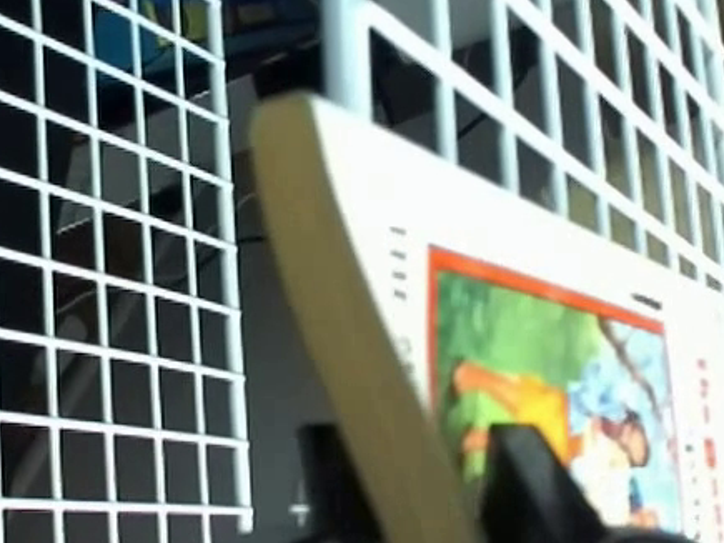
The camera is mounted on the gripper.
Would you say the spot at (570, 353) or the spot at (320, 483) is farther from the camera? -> spot at (570, 353)
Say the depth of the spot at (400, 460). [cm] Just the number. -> 14.0
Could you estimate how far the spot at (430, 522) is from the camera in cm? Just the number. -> 13.9
